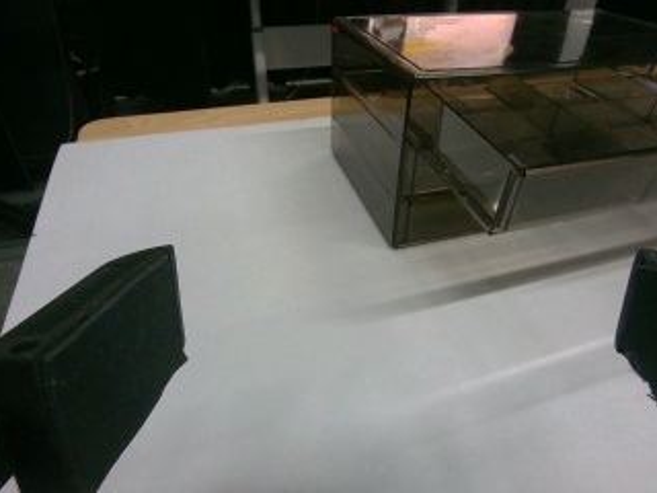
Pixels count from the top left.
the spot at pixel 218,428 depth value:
19 cm.
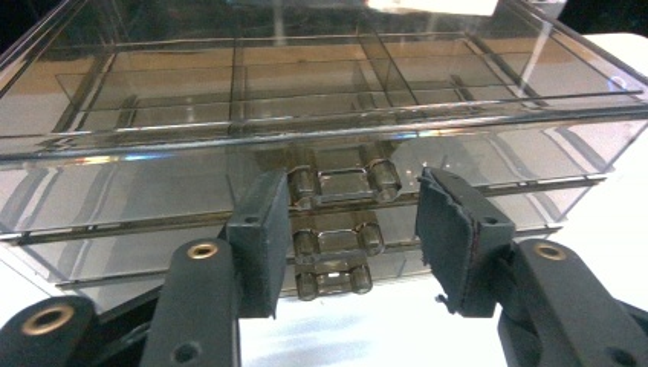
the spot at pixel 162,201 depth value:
9 cm.
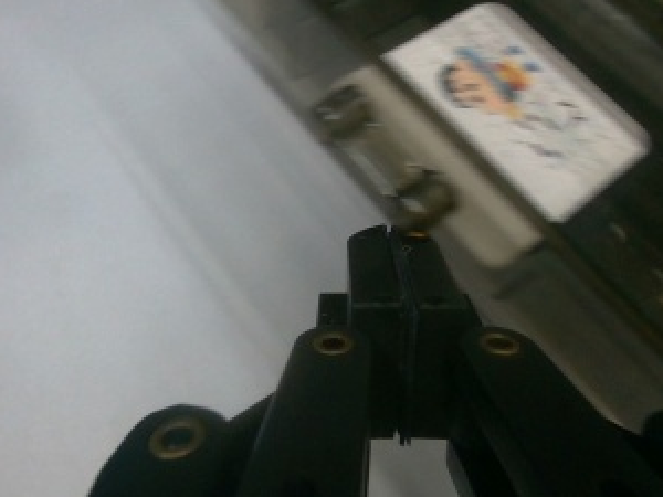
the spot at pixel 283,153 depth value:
19 cm.
